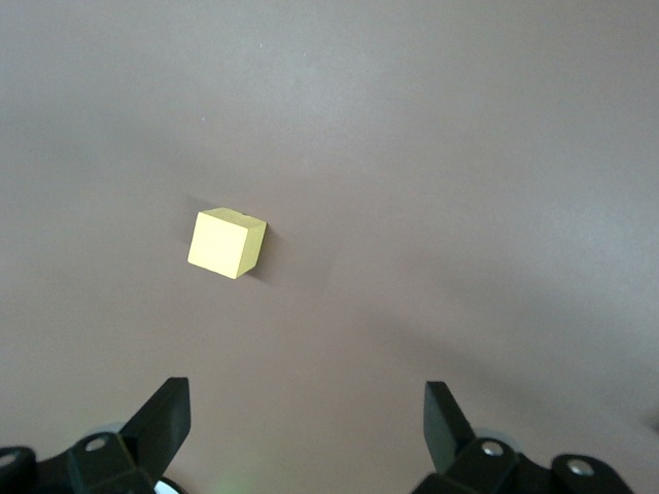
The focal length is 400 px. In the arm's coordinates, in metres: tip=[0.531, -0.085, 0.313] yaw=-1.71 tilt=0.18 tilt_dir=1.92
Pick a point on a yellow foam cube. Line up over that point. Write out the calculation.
Yellow foam cube: pixel (228, 239)
Going straight down, the gripper lands at: (367, 257)
Offset right in the image ≈ -0.147 m
Offset up in the image ≈ 0.030 m
Image right, in the arm's axes = (cos(yaw), sin(yaw)) = (cos(-1.71), sin(-1.71)) = (-0.139, -0.990)
Image up, in the arm's axes = (-sin(yaw), cos(yaw)) = (0.990, -0.139)
Move = offset right × image right + offset up × image up = -0.147 × (-0.139, -0.990) + 0.030 × (0.990, -0.139) = (0.050, 0.141) m
Goal = tip + move = (0.531, -0.085) + (0.050, 0.141) = (0.581, 0.056) m
Distance to move = √(0.050² + 0.141²) = 0.150 m
Lined up to begin with (within 0.02 m)? 0.150 ≥ 0.02, so no
